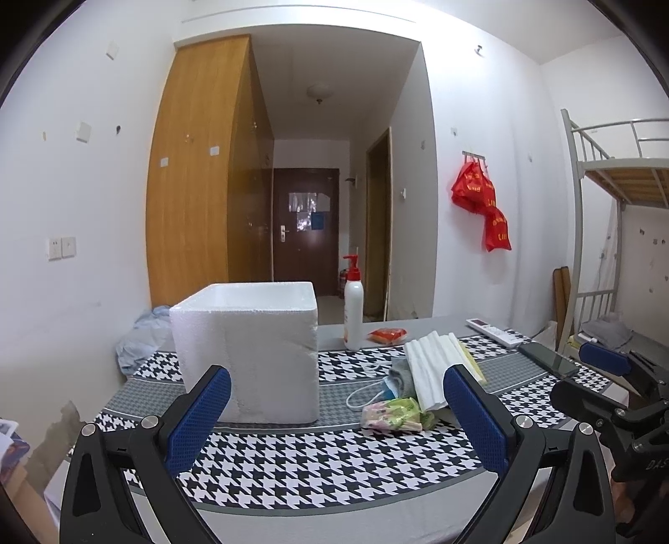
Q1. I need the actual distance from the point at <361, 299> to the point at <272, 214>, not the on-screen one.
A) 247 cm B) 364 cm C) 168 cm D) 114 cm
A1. B

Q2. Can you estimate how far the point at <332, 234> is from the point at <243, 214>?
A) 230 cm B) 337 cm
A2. A

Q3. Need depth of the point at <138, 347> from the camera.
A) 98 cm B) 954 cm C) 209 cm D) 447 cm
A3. A

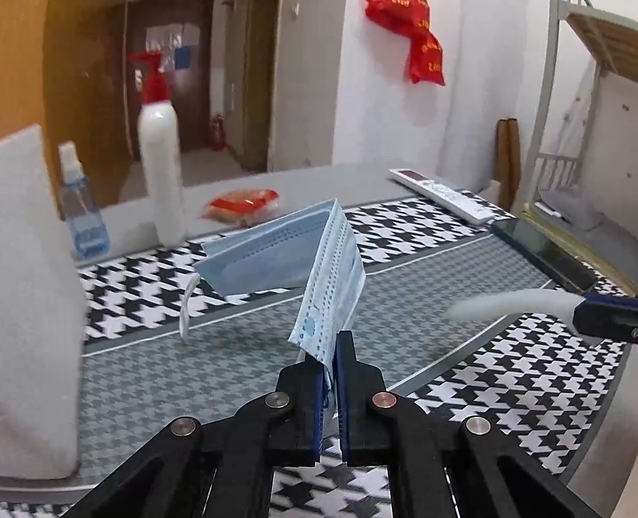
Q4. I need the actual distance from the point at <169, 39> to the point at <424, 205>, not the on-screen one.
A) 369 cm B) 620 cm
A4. A

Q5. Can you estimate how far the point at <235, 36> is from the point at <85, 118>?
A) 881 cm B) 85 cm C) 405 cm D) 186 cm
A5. D

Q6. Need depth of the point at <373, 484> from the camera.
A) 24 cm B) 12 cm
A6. B

